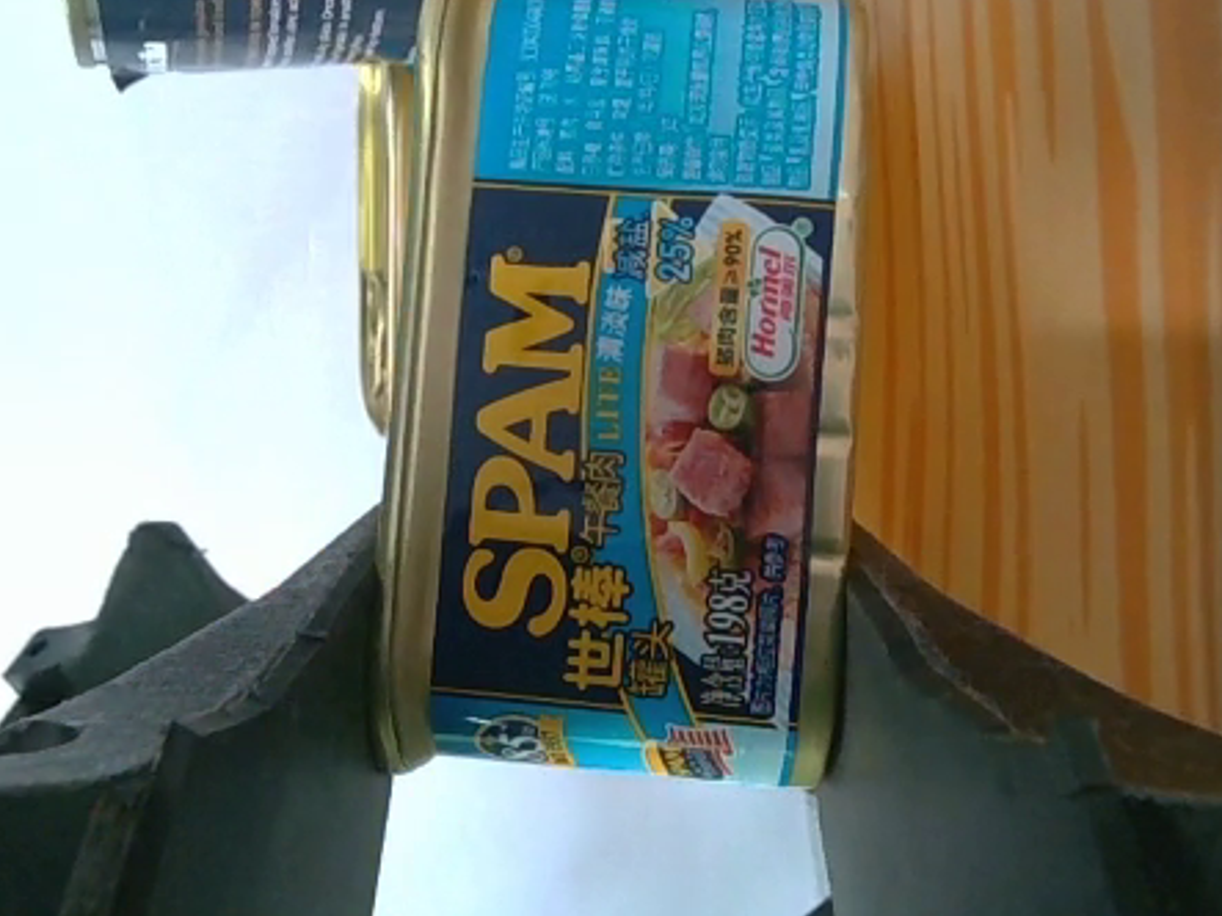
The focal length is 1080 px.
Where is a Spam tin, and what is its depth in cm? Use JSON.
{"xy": [616, 531], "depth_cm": 10.9}
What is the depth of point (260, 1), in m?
0.184
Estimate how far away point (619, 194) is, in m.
0.113
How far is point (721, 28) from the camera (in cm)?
11.5
